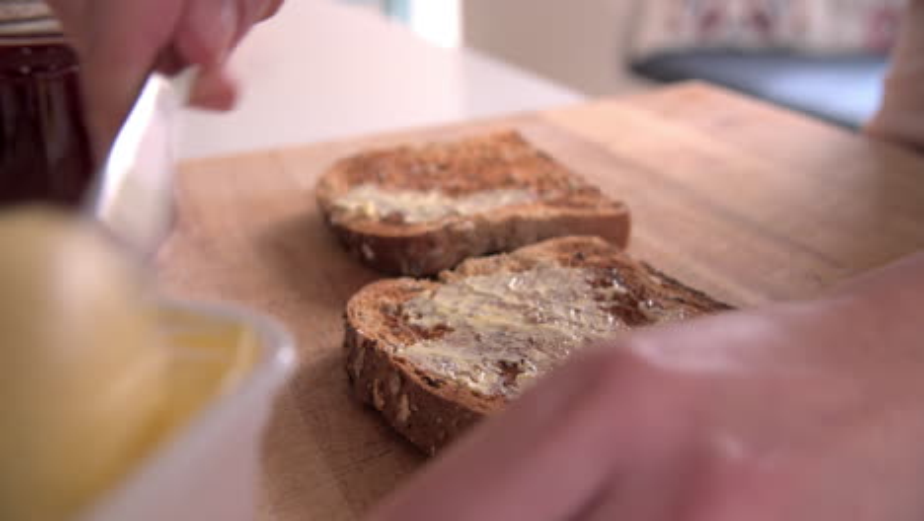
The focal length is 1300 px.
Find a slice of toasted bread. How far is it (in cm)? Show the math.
Position in the image: (498, 328)
Edges: (352, 375), (723, 304)
Span in pixels = sqrt((723 - 352)^2 + (375 - 304)^2) = 378 px
Actual span: about 12.3 cm
Depth = focal length * actual span / span in pixels = 1300 * 12.3 / 378 = 42.3 cm
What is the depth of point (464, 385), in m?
0.392
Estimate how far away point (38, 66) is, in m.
0.423
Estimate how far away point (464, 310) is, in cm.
43.5
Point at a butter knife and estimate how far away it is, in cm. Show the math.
Position in the image: (143, 166)
Edges: (123, 243), (166, 75)
Span in pixels = sqrt((166 - 123)^2 + (243 - 75)^2) = 173 px
Actual span: about 5.3 cm
Depth = focal length * actual span / span in pixels = 1300 * 5.3 / 173 = 39.8 cm
